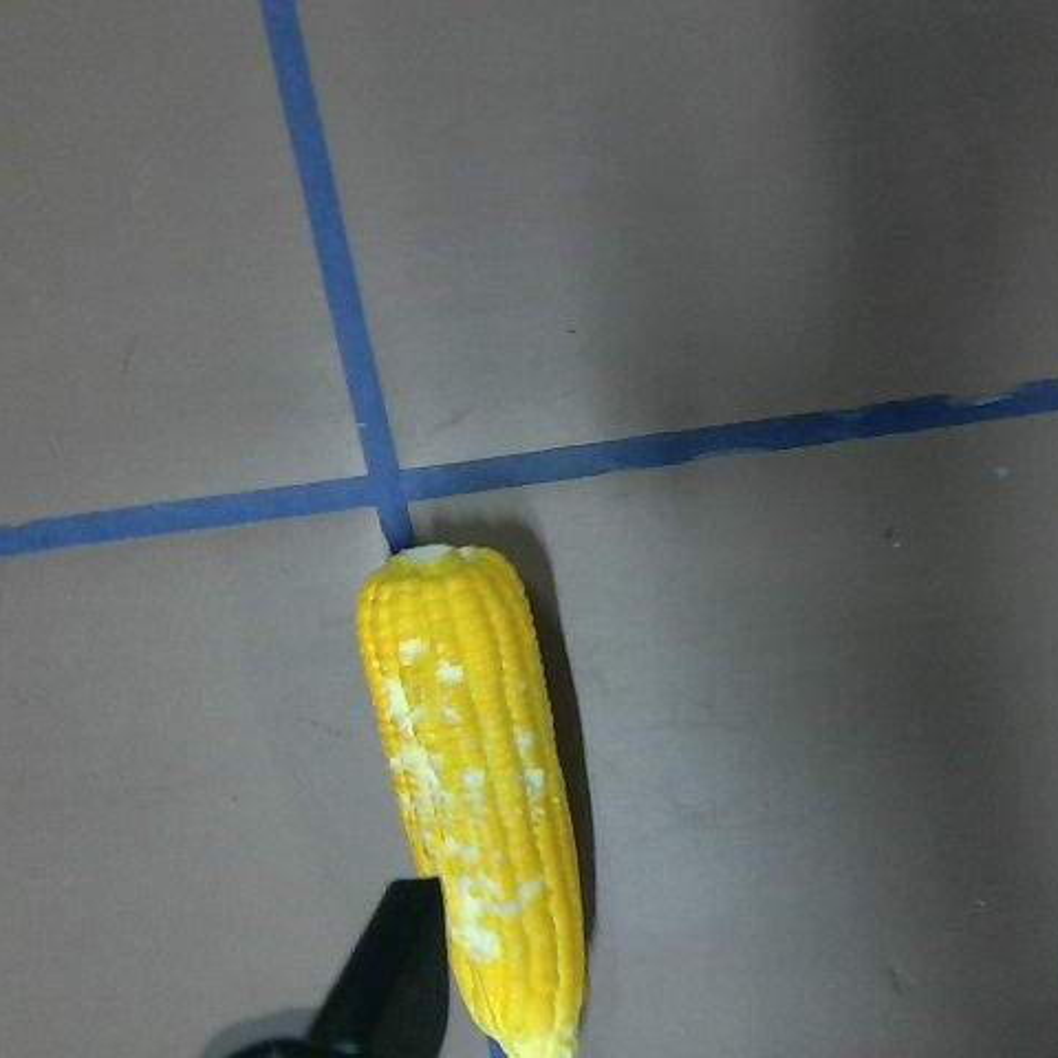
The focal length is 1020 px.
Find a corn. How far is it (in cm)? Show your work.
Location: (450, 651)
Opposite edges: (405, 824), (563, 785)
Apparent size = sqrt((563 - 405)^2 + (824 - 785)^2) = 163 px
Actual size: about 4.6 cm
Distance = focal length * actual size / apparent size = 1020 * 4.6 / 163 = 28.8 cm
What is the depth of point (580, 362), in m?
0.307
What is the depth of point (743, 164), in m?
0.295
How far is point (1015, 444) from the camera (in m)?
0.313
